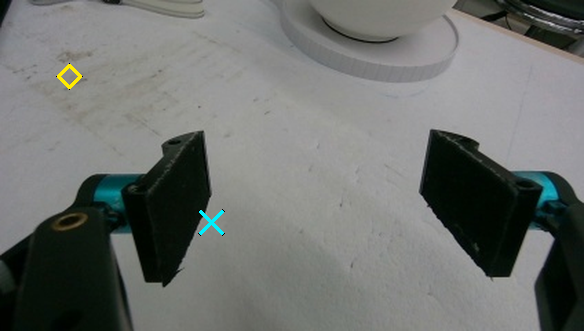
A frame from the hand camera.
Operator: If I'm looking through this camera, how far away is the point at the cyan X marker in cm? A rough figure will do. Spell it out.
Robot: fifteen centimetres
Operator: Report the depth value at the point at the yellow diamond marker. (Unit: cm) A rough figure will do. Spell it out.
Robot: twenty centimetres
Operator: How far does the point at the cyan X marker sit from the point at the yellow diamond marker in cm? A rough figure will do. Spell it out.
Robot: fifteen centimetres
